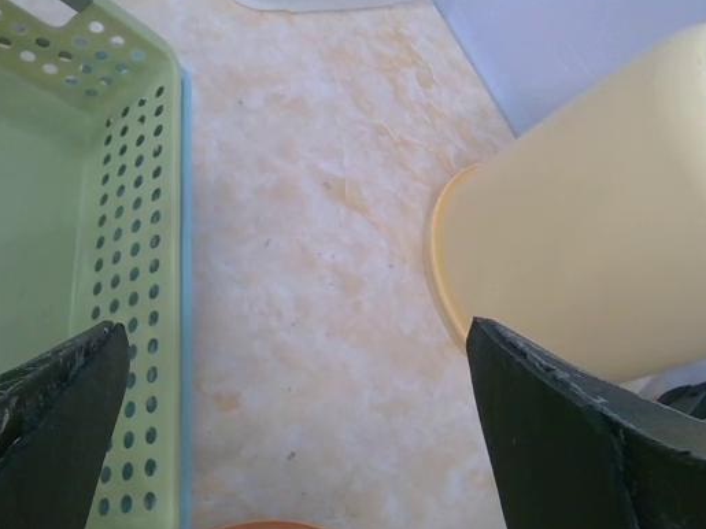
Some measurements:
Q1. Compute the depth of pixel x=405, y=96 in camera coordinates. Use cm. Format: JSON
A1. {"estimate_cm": 59.8}

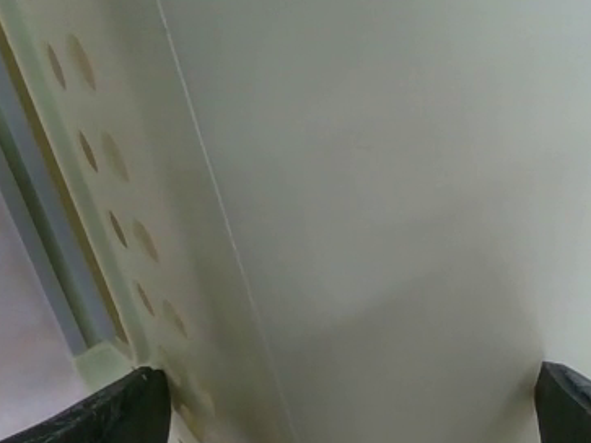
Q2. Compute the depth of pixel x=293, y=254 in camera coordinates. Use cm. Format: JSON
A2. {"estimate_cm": 11.2}

